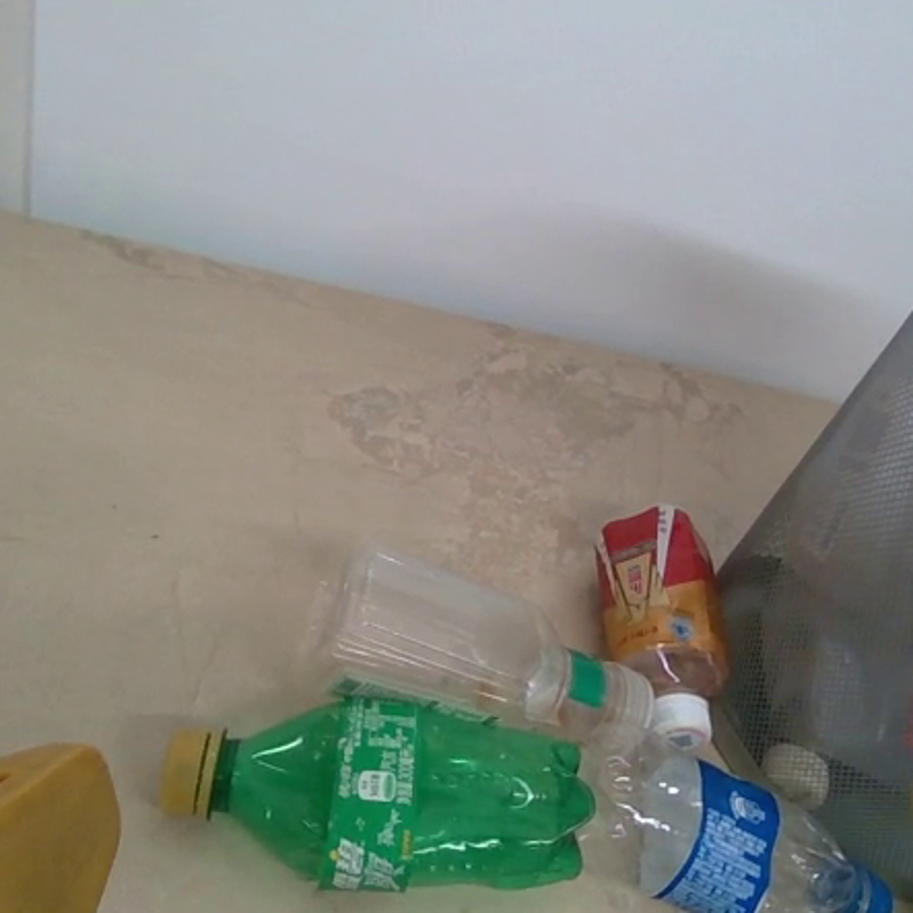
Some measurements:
Operator: Suppose I flip the picture like a mirror. Where does the green bottle located at <404, 794> land relative to the blue-labelled bottle located at <734, 843>: left or right?
Robot: right
Operator: Does a push to the right in the image carry the blue-labelled bottle located at <734, 843> away from or toward the green bottle located at <404, 794>?
Robot: away from
Operator: Which way, left or right, is the wrong direction to pan the camera to centre the red-labelled bottle located at <660, 598>?
Robot: left
Operator: A horizontal line sweeps up the photo from the bottom edge. Which of the red-labelled bottle located at <660, 598> or the green bottle located at <404, 794> does it touch first?
Robot: the green bottle
Operator: Ranking the objects by how close they appear to the image's bottom edge, closest first, does the red-labelled bottle located at <660, 598> rank above the blue-labelled bottle located at <734, 843>?
Robot: no
Operator: To bring the red-labelled bottle located at <660, 598> within the gripper's grasp, should the gripper travel toward the camera image's left side?
Robot: no
